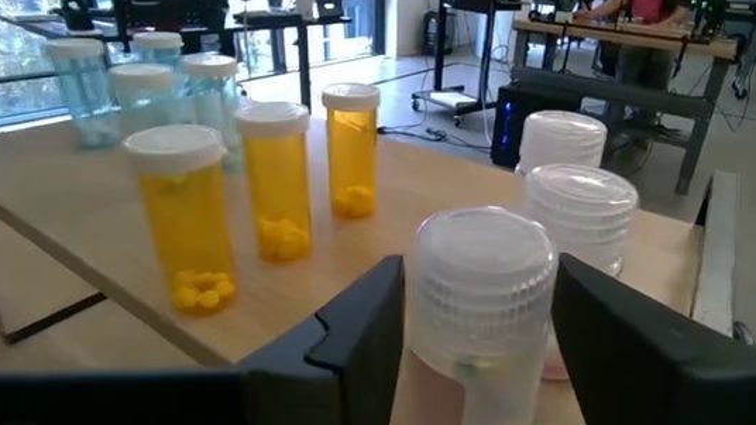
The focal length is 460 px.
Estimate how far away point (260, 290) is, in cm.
17.2
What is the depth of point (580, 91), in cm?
267.0
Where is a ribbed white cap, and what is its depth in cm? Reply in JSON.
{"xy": [169, 150], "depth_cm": 13.4}
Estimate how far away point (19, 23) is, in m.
1.978
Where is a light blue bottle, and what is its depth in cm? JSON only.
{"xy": [72, 52], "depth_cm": 25.6}
